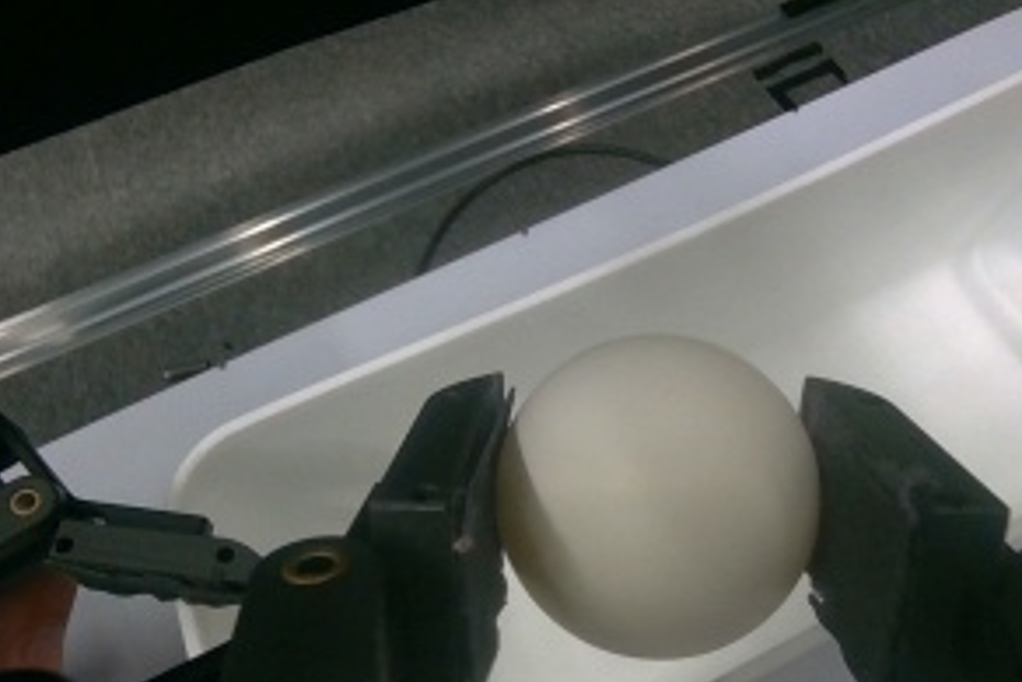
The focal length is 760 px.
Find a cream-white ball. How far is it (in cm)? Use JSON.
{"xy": [656, 494], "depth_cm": 8.4}
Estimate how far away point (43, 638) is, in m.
0.157
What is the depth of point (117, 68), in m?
1.087
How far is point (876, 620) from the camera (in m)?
0.077
